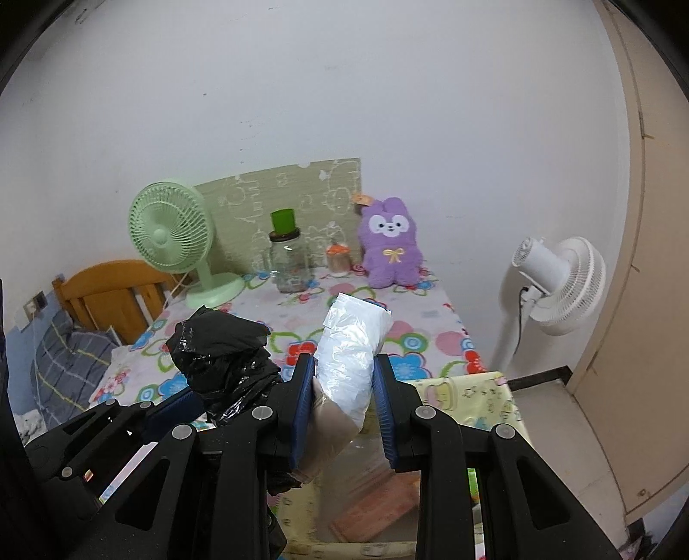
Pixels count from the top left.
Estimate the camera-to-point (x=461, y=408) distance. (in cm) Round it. 24 centimeters.
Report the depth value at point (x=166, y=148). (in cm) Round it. 54 centimeters.
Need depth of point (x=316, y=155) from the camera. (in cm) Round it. 58 centimeters.
